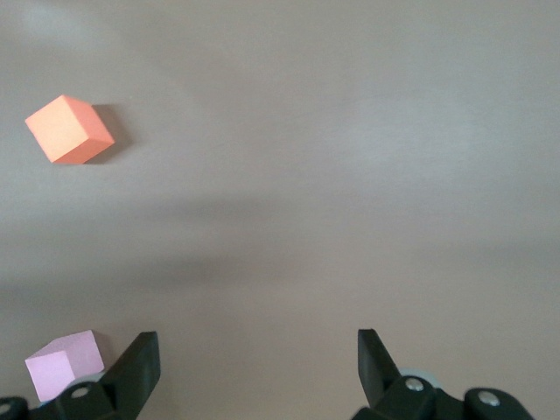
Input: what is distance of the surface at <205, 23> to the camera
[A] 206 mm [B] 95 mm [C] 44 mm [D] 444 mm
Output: [D]
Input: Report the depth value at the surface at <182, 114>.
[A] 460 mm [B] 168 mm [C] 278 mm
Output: [A]
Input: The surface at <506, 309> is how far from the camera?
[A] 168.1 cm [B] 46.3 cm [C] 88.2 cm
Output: [B]
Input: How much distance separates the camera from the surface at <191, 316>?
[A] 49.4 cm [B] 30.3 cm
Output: [A]
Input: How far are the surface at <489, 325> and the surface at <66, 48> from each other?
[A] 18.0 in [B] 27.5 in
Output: [B]
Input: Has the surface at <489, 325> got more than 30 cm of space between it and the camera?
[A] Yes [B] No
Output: [A]
